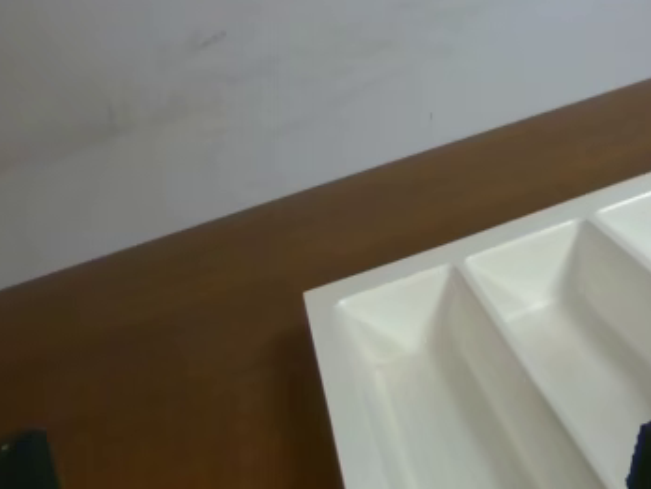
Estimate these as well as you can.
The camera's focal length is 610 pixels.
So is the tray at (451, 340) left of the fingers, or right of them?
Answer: right
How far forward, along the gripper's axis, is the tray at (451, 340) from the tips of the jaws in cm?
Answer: roughly 22.5cm
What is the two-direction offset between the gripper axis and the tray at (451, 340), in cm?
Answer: 6.1cm right / 13.7cm down
